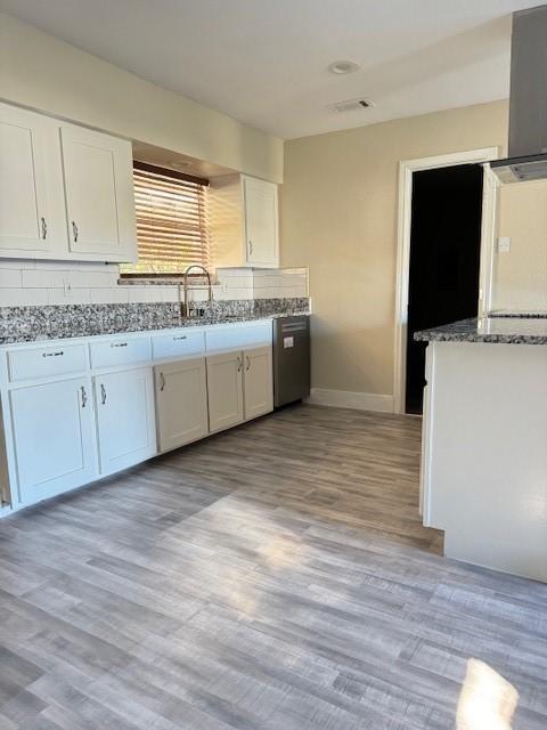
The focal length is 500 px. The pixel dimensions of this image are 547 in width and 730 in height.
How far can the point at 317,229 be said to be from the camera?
4.79m

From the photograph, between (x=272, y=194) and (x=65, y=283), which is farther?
(x=272, y=194)

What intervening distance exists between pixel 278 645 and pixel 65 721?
0.63 m

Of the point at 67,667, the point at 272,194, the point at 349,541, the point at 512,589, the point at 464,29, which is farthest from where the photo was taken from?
the point at 272,194

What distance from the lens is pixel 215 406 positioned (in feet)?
12.3

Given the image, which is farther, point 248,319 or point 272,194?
point 272,194

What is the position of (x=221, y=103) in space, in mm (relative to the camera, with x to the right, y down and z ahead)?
(-401, -2023, 3848)

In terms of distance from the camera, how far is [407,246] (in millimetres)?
4332

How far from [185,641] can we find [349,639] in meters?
0.53

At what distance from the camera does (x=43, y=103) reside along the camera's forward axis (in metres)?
2.80

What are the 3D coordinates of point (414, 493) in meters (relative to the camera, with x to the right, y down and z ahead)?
(0.78, 0.71, 2.76)

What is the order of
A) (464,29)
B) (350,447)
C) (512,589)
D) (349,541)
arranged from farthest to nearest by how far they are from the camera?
(350,447), (464,29), (349,541), (512,589)

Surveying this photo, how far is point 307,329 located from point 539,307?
2.02 metres

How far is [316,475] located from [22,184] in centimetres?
238

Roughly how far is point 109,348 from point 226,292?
194 cm

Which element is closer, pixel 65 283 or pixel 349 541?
pixel 349 541

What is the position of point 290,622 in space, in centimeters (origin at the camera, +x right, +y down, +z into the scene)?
(6, 88, 171)

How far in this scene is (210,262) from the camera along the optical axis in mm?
4629

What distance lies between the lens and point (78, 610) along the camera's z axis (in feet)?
5.86

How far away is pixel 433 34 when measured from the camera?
2863mm

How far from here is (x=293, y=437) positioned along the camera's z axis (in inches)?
152

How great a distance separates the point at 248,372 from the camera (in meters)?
4.12

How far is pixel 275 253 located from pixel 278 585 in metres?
3.62
